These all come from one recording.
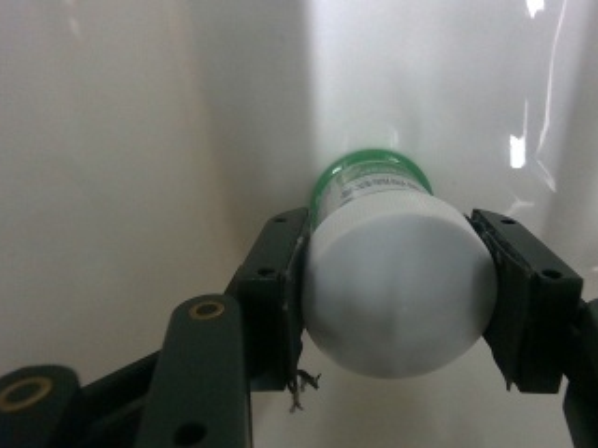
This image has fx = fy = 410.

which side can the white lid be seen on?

right

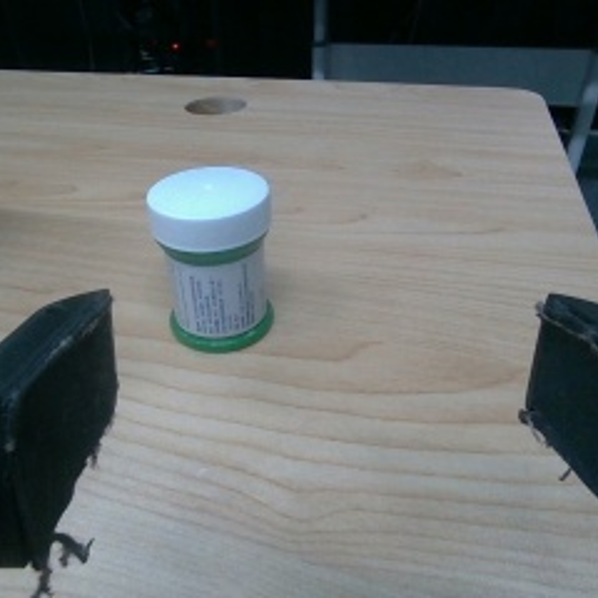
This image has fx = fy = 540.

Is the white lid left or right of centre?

left

